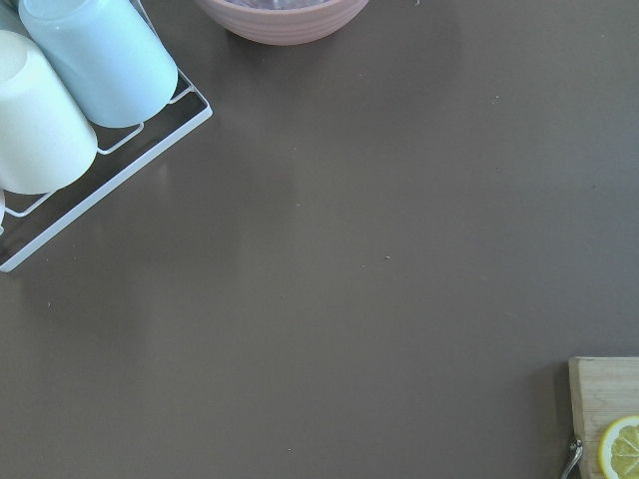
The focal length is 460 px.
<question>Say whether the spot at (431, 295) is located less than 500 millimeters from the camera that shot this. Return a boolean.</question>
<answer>True</answer>
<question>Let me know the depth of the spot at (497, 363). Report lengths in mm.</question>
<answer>377 millimeters.</answer>
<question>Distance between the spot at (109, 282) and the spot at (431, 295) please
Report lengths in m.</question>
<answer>0.270 meters.</answer>
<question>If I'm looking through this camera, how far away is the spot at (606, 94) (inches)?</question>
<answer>16.8 inches.</answer>
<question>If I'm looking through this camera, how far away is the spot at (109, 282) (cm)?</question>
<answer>38.9 centimeters.</answer>
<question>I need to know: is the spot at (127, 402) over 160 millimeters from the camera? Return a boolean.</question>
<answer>True</answer>
